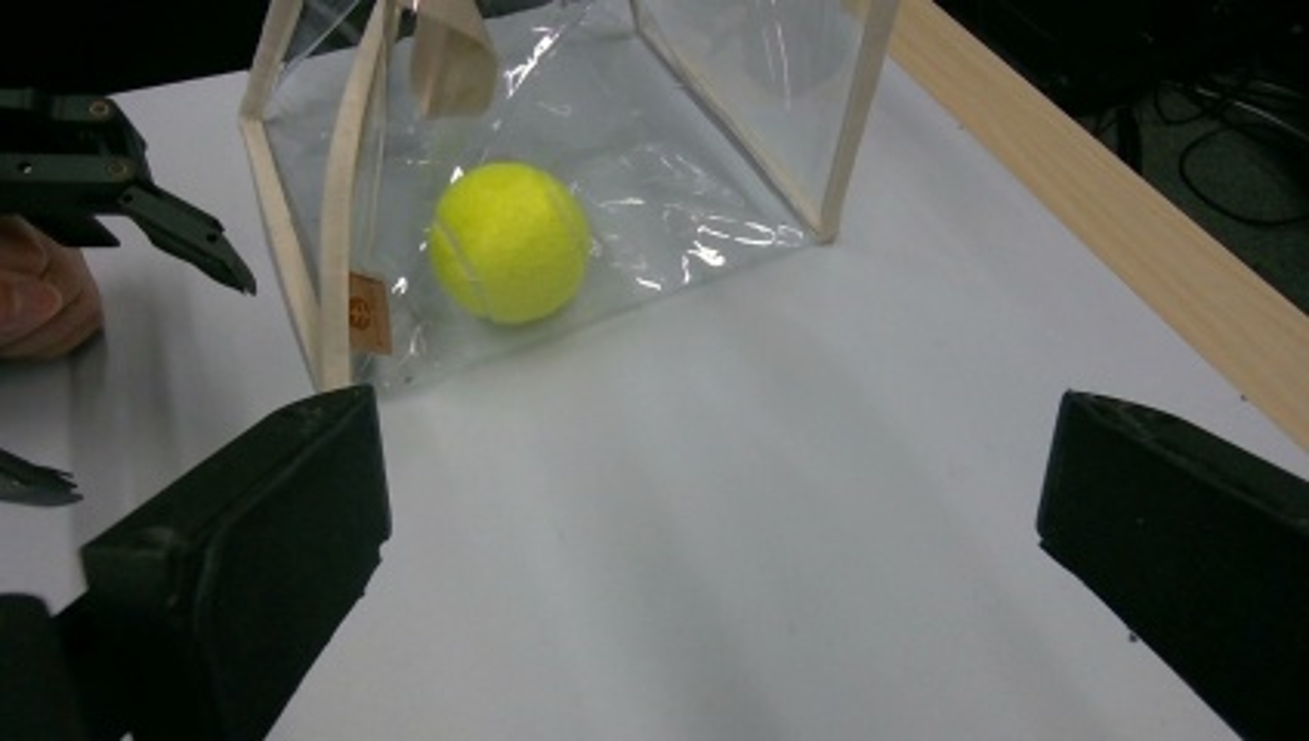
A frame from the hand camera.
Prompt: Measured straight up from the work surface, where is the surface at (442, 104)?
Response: 6.5 cm

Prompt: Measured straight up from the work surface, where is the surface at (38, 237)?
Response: 7.6 cm

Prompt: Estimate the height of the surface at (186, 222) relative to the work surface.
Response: 9.4 cm

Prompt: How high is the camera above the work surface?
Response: 25.0 cm

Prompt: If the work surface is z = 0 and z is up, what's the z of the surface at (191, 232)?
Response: 9.3 cm

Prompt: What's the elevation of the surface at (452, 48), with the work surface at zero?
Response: 9.3 cm

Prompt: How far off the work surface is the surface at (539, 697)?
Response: 0.0 cm

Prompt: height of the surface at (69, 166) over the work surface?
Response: 10.5 cm

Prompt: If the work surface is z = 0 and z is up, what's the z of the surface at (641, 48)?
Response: 0.0 cm

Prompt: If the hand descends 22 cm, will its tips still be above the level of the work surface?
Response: No

